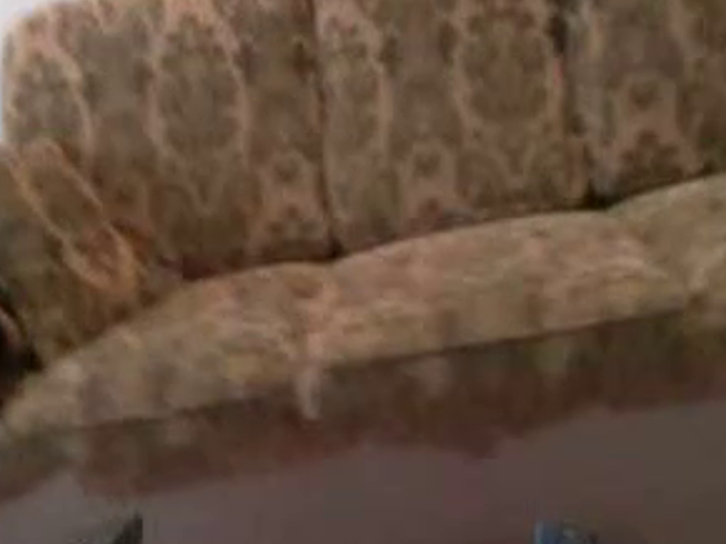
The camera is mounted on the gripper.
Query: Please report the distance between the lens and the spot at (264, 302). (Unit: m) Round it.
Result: 1.43 m
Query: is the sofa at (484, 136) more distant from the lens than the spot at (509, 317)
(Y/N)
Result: Y
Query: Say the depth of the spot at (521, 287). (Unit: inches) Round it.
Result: 47 in
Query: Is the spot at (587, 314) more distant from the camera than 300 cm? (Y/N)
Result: N
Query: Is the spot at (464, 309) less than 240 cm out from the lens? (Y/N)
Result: Y
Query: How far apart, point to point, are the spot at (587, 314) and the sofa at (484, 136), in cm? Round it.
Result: 61 cm
